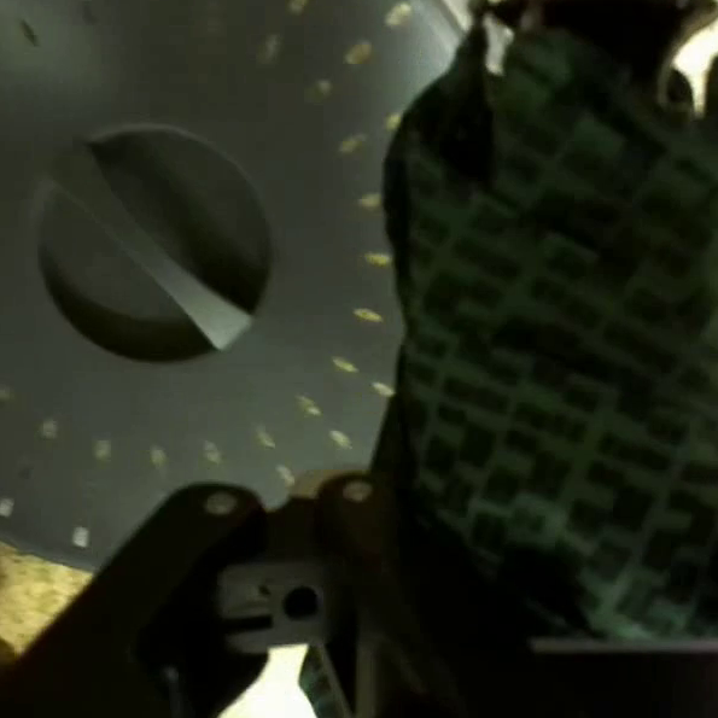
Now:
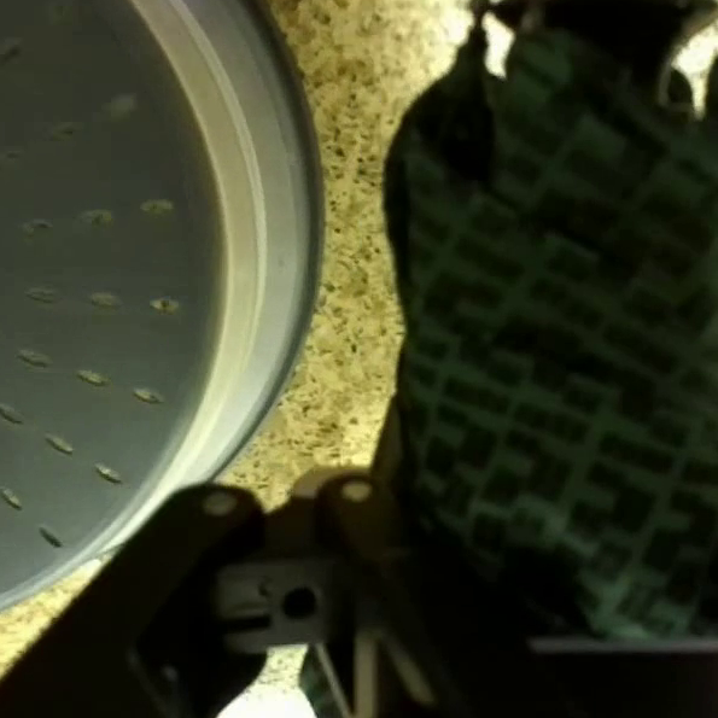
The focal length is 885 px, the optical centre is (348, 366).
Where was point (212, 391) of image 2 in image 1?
hidden
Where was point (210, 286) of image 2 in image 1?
hidden
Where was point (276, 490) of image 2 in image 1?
hidden
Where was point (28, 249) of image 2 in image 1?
[369, 218]
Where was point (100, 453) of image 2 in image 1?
hidden
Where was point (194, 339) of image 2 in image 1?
hidden
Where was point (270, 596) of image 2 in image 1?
on the gripper
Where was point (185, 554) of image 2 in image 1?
on the gripper
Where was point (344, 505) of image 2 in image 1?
on the gripper
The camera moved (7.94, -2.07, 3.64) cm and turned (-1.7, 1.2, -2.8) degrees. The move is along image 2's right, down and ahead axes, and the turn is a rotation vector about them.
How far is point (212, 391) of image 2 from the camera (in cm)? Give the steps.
In image 1: hidden, so can't triangulate
Depth by eye: about 23.6 cm
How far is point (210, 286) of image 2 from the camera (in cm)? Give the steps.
In image 1: hidden, so can't triangulate
Depth by eye: about 21.9 cm
